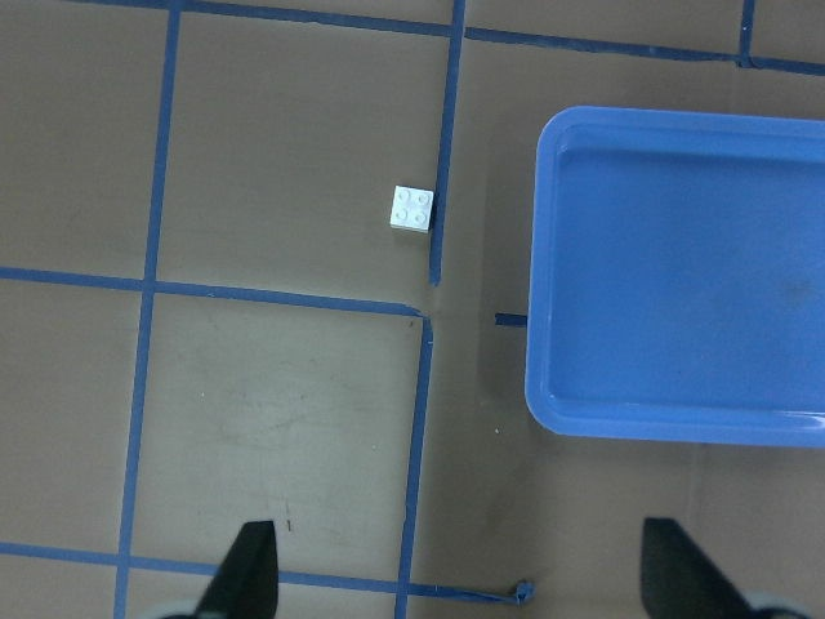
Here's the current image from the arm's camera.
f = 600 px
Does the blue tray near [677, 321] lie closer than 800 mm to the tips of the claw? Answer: yes
